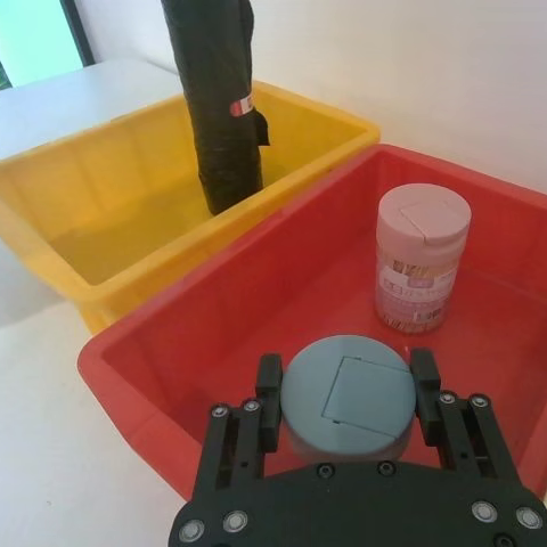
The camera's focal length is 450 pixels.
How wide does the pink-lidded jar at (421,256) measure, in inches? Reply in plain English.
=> 1.8 in, roughly.
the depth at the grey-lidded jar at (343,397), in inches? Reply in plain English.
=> 6.3 in or so.
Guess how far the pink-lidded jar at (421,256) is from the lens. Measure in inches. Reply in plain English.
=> It's 9.2 in away.
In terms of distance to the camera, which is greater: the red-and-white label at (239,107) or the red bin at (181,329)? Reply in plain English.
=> It would be the red-and-white label.
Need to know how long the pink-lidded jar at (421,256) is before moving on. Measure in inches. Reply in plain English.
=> Estimated 3.5 in.
